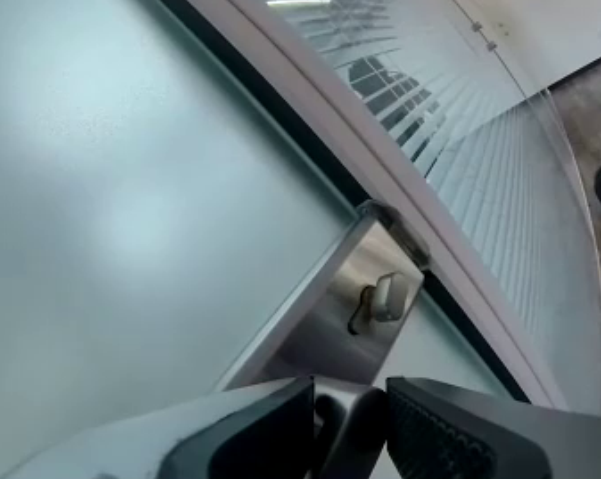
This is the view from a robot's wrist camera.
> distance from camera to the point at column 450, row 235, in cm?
21.0
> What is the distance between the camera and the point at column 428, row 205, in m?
0.207
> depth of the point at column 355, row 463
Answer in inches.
3.3
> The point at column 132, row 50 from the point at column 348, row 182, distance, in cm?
19.1
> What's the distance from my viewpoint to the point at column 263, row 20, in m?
0.185
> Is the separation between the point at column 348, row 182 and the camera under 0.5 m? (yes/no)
Yes.
